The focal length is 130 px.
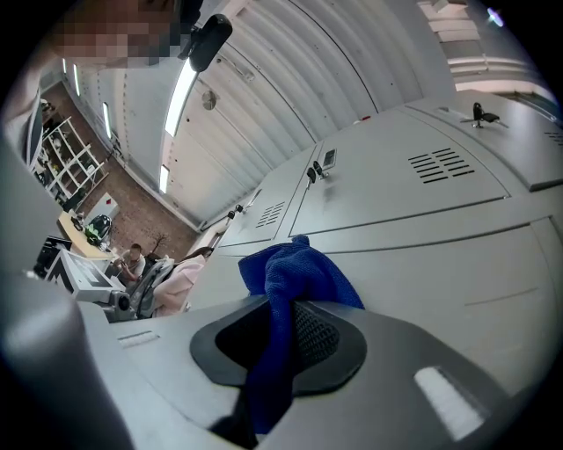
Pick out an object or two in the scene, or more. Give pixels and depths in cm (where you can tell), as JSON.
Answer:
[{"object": "cloth", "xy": [294, 273], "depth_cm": 9.8}, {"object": "door", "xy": [458, 264]}]

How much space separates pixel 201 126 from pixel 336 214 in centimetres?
235.9

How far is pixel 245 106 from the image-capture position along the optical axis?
3.969ft

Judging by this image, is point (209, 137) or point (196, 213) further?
point (196, 213)

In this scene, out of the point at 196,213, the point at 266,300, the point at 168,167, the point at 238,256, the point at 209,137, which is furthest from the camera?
the point at 196,213

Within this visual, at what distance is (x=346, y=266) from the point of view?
109 millimetres

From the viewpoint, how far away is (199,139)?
170.1 cm

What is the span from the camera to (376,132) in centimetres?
22.4

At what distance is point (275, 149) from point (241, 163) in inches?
24.87

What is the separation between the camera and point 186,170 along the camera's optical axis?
7.732ft

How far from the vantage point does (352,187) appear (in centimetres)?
17.0

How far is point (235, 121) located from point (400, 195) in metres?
1.965

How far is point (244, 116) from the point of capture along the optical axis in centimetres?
130.9

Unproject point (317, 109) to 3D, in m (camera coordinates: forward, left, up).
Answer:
(1.059, -0.350, 1.179)

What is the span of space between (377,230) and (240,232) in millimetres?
304

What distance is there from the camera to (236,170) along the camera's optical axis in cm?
201.4

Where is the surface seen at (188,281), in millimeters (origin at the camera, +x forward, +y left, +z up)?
(589, 494, -292)

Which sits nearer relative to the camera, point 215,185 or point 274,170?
point 274,170
